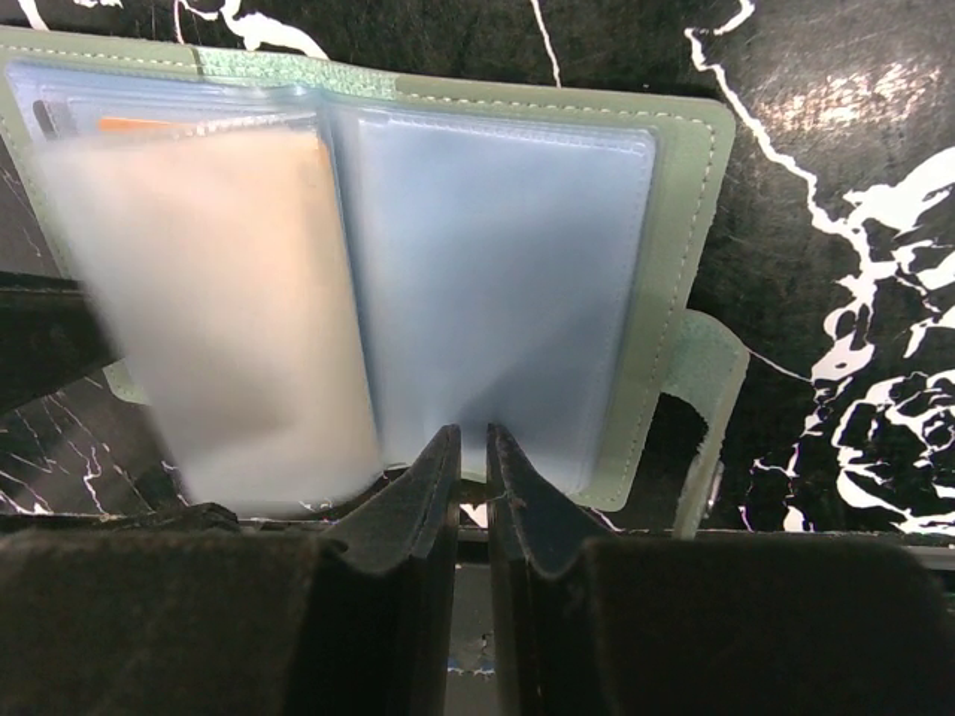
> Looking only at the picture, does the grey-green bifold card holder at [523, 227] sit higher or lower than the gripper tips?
higher
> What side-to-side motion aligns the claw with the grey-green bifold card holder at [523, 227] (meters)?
0.010 right
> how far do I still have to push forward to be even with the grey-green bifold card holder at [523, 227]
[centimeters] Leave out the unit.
1.1
